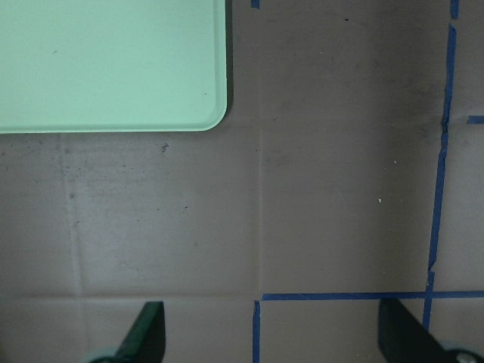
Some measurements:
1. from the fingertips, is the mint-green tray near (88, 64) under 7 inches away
No
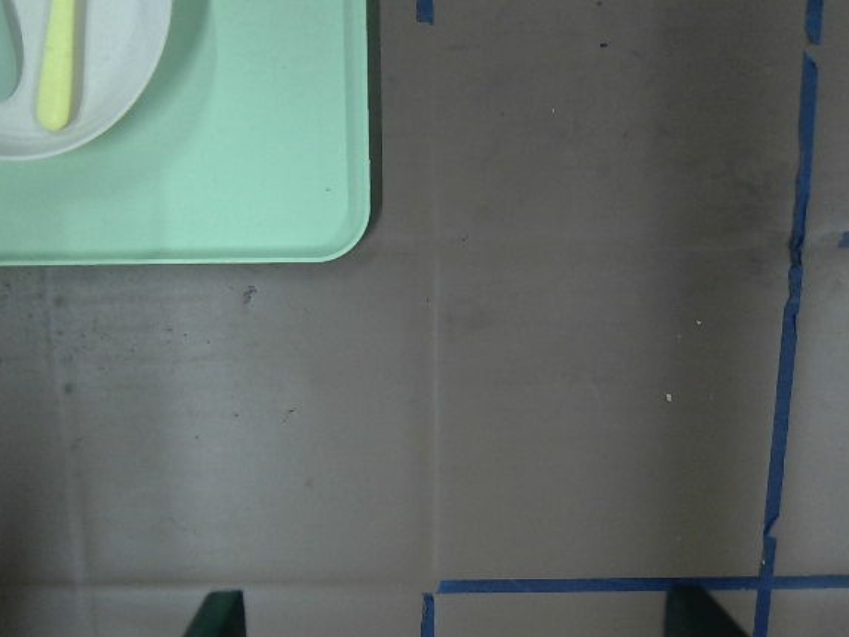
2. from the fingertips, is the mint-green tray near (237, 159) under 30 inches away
Yes
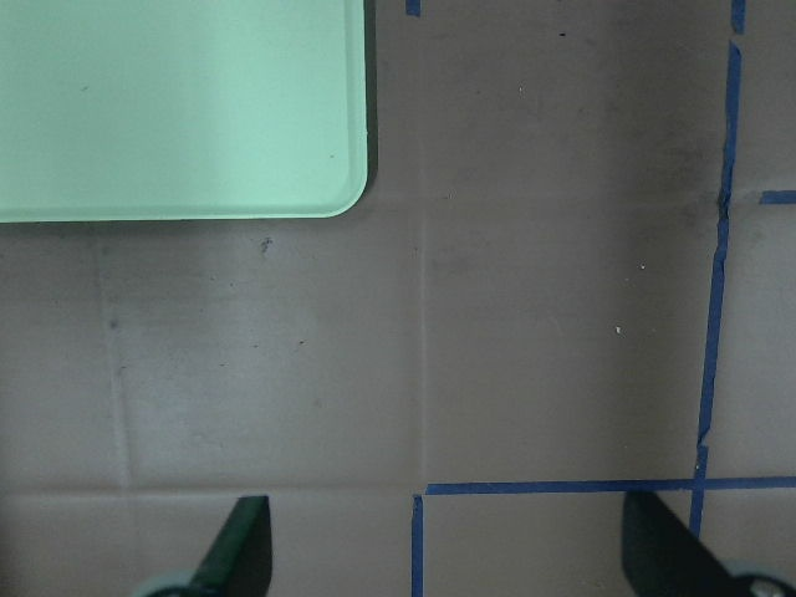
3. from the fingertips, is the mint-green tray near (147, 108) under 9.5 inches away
No
